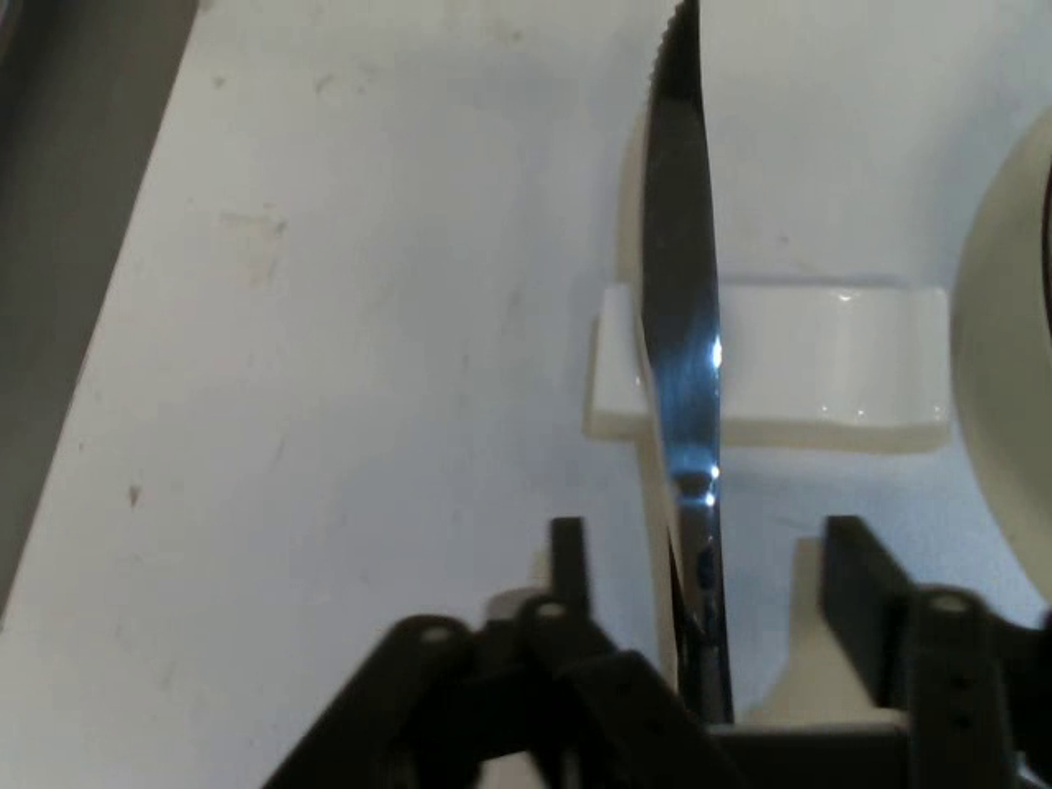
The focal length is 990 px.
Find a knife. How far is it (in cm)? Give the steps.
Location: (681, 304)
Edges: (650, 364), (721, 360)
Apparent size = √((721 - 650)² + (364 - 360)²) = 71 px
Actual size ≈ 1.5 cm
Distance from the camera = focal length · actual size / apparent size = 990 · 1.5 / 71 = 20.9 cm
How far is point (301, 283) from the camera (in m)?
0.261
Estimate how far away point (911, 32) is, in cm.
24.9
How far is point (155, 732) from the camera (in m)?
0.231
